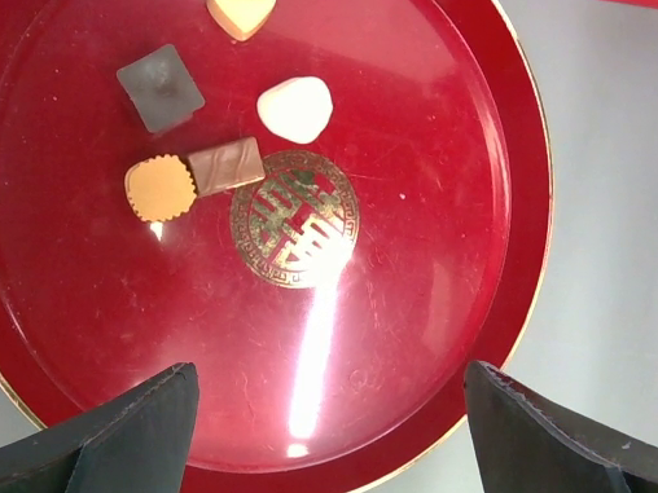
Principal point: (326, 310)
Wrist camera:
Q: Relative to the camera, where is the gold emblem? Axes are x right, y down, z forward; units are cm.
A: [-1.7, -3.8, 26.3]
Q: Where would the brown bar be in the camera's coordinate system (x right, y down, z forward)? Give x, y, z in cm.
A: [-4.6, -6.5, 22.9]
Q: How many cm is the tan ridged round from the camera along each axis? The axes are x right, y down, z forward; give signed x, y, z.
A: [-7.1, -5.2, 21.6]
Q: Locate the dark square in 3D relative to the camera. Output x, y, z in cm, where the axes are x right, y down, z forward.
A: [-6.9, -9.3, 21.0]
